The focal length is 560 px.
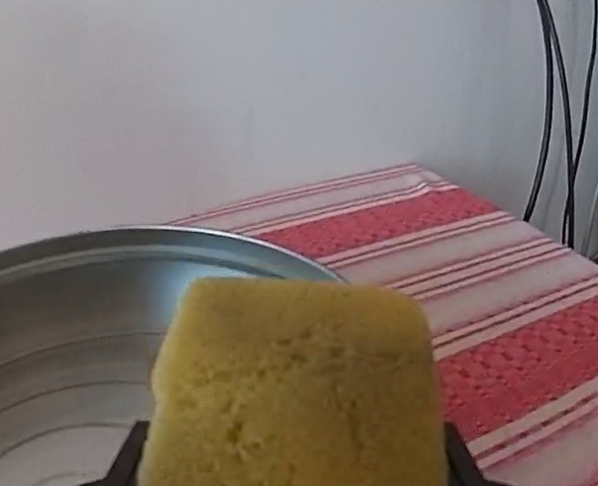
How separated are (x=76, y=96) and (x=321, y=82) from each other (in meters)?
0.189

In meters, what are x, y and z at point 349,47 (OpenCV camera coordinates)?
(0.040, -0.158, 0.431)

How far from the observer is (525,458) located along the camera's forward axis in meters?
0.200

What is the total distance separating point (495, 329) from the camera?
0.278 meters

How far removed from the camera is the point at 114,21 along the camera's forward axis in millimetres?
344

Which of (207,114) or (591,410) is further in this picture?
(207,114)

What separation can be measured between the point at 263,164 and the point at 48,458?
28.7 centimetres

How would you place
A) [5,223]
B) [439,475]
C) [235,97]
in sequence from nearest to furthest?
[439,475]
[5,223]
[235,97]

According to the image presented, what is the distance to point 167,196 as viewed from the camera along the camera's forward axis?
416mm

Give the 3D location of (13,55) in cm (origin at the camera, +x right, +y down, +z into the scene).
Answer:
(-18.7, -12.8, 32.1)

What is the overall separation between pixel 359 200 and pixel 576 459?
27.2 cm

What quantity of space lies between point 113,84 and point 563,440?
34.5cm

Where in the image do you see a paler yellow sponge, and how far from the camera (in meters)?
[294, 445], 0.091 meters

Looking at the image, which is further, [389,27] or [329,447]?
[389,27]

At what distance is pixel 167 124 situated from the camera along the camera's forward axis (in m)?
0.392

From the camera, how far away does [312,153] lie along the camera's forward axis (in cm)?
45.7

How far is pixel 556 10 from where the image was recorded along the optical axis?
0.506 meters

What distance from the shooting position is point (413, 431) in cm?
9.3
